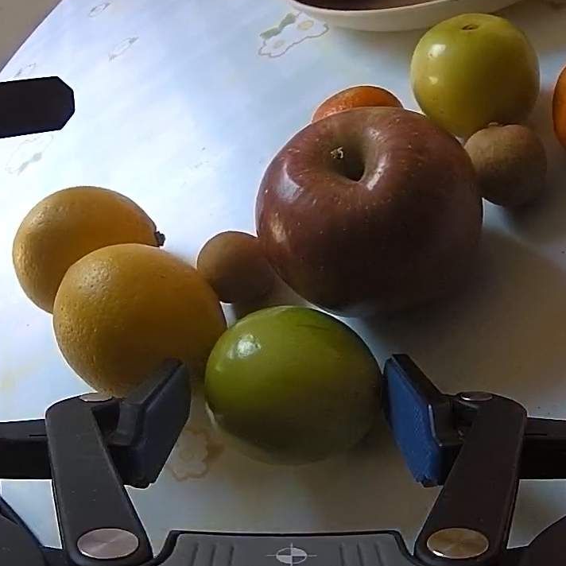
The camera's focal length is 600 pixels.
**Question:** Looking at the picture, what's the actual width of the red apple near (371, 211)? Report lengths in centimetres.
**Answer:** about 6.3 cm

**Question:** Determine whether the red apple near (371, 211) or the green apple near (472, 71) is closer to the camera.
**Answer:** the red apple

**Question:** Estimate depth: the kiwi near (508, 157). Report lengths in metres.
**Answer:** about 0.174 m

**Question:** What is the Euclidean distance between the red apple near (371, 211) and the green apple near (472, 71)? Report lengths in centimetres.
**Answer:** about 7.3 cm

